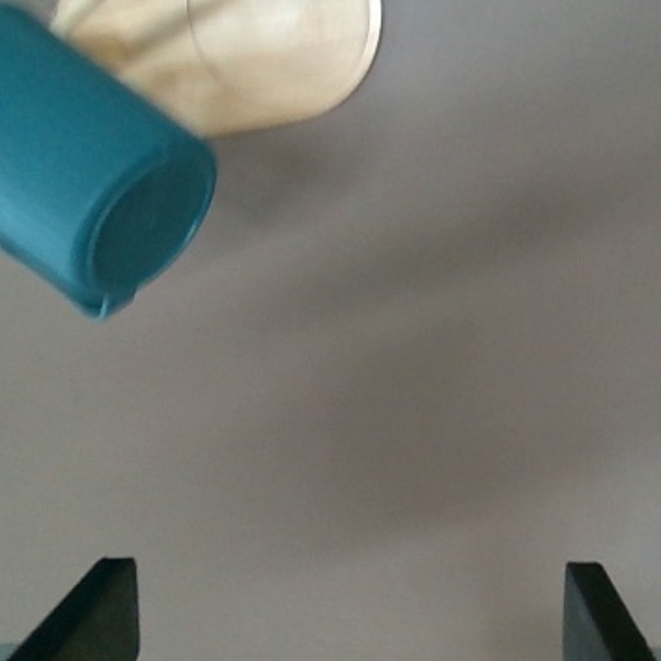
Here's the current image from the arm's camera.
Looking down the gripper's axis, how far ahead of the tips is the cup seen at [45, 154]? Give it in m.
Around 0.089 meters to go.
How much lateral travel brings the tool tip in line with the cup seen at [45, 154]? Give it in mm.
From here, 110 millimeters left.
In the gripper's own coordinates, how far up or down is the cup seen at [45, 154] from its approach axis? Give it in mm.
Go 105 millimeters up.
